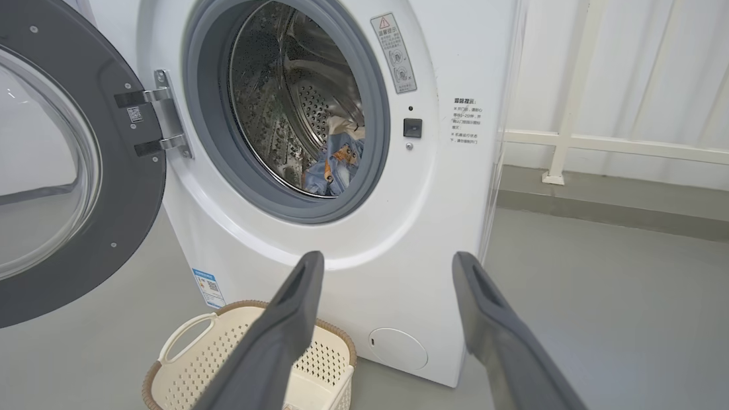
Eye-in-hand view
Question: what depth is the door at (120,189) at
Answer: The depth is 0.457m.

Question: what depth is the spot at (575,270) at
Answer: The depth is 0.763m.

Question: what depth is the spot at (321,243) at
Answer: The depth is 0.502m.

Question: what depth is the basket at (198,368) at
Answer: The depth is 0.524m.

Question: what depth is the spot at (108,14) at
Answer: The depth is 0.429m.

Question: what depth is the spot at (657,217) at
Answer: The depth is 0.856m.

